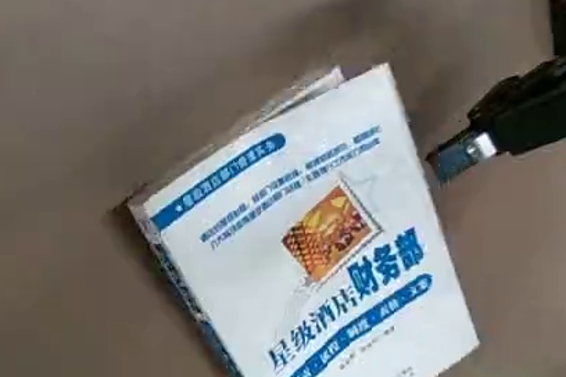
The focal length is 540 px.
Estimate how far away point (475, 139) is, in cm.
36.7
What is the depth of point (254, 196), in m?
0.307
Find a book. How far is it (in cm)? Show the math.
Location: (297, 240)
Edges: (212, 347), (432, 201)
Size in the image = √((432 − 212)² + (347 − 201)²) = 264 px
Physical size ≈ 17.2 cm
Depth = focal length × physical size / size in the image = 540 × 17.2 / 264 = 35.2 cm
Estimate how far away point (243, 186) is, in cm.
30.1
